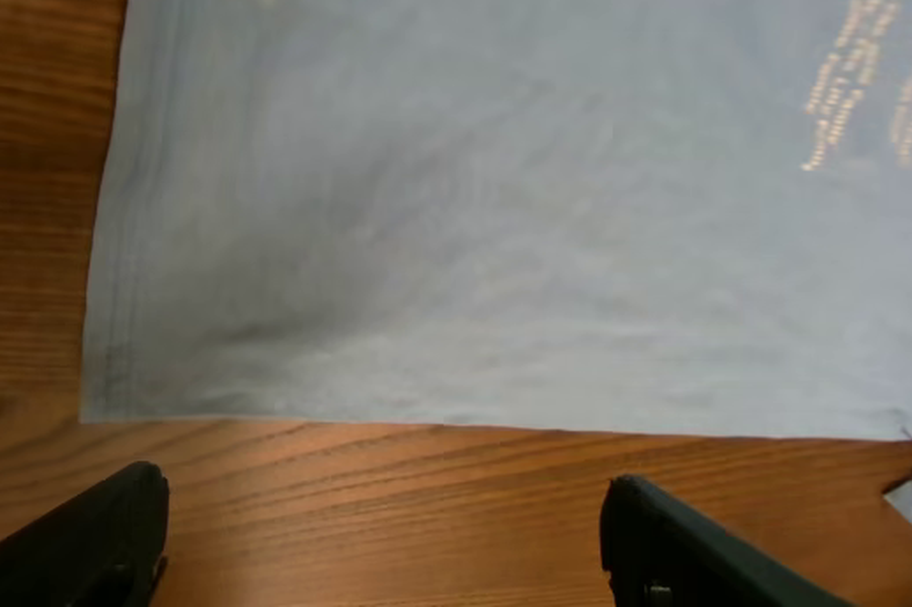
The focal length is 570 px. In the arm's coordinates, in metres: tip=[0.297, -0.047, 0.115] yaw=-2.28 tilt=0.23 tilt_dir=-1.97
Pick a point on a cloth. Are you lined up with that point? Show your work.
Cloth: pixel (525, 199)
Spot straight below the gripper: (313, 259)
Offset right in the image: about 0.079 m
Offset up in the image: about 0.018 m
Image right, in the arm's axes = (cos(yaw), sin(yaw)) = (cos(-2.28), sin(-2.28)) = (-0.651, -0.759)
Image up, in the arm's axes = (-sin(yaw), cos(yaw)) = (0.759, -0.651)
Move = offset right * image right + offset up * image up = 0.079 * (-0.651, -0.759) + 0.018 * (0.759, -0.651) = (-0.038, -0.072) m
New position = tip + move = (0.297, -0.047) + (-0.038, -0.072) = (0.259, -0.119) m
Length of the move = sqrt((-0.038)^2 + (-0.072)^2) = 0.081 m
Lined up (within 0.02 m)? 0.081 >= 0.02, so no
